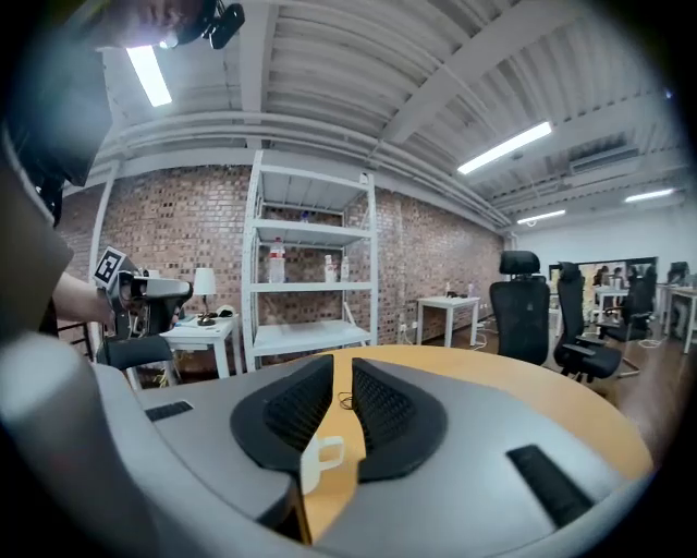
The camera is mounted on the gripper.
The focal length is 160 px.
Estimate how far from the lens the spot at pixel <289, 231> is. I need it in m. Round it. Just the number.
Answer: 1.1
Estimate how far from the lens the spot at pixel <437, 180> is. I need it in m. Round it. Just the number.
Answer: 2.0
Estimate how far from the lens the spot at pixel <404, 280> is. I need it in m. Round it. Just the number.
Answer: 2.1
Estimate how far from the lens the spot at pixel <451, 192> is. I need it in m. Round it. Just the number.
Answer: 2.2
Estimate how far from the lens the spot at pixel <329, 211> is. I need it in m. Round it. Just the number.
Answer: 1.7
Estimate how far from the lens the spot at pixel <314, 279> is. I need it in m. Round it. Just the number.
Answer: 1.7
